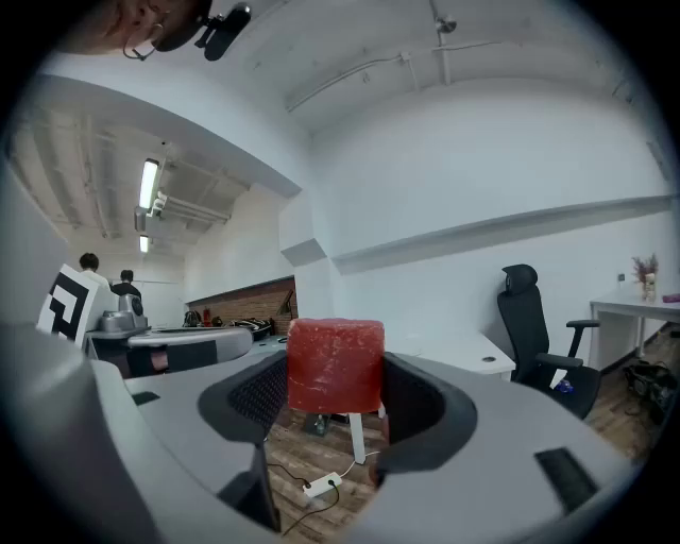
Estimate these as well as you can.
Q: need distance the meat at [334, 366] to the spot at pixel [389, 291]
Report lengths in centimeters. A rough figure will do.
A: ~119cm.
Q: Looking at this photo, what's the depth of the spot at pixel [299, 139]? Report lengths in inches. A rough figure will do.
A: ~56in.
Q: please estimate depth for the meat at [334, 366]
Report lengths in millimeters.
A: ~96mm.
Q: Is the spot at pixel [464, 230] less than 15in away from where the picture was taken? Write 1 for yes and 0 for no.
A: 0
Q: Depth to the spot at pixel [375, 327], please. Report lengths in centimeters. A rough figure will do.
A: ~10cm.
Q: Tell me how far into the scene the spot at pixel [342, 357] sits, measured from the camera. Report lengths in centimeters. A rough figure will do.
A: ~10cm.
